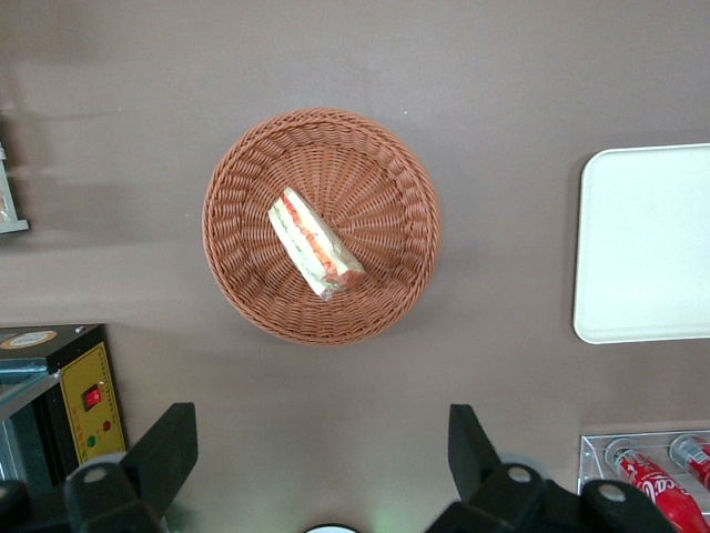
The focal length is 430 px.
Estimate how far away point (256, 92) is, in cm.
54.1
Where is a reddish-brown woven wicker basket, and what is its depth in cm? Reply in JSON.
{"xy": [351, 169], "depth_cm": 55.2}
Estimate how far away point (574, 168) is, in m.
0.556
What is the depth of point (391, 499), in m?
0.679
